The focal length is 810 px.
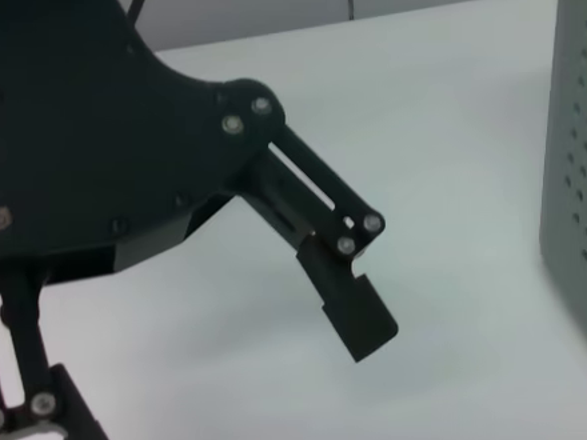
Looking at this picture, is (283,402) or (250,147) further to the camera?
(283,402)

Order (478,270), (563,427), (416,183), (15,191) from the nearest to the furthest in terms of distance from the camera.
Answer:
(15,191) < (563,427) < (478,270) < (416,183)

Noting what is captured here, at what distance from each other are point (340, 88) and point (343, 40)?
0.238 ft

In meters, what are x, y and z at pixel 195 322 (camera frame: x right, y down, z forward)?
(-0.040, 0.041, 0.330)

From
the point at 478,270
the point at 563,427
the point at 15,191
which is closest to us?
the point at 15,191

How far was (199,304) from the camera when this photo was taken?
33.9 cm

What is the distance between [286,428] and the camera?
0.281 metres

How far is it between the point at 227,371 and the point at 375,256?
0.087 metres

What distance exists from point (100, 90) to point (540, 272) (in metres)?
0.217

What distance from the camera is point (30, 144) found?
0.177 m

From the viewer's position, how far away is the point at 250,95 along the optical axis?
7.53 inches

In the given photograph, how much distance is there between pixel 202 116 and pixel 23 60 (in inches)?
1.52

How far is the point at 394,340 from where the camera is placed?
1.019 ft

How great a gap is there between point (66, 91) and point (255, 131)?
0.137 ft

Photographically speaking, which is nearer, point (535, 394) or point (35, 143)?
point (35, 143)

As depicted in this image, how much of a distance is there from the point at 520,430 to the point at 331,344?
0.079 metres

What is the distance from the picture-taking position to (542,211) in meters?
0.313

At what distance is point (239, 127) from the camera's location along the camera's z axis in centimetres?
18.9

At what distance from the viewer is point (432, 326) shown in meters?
0.314

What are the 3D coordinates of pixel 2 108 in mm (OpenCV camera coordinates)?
(-61, -23, 176)

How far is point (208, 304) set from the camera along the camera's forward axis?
0.338m

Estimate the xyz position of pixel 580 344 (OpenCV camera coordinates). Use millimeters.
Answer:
(108, 47, 297)
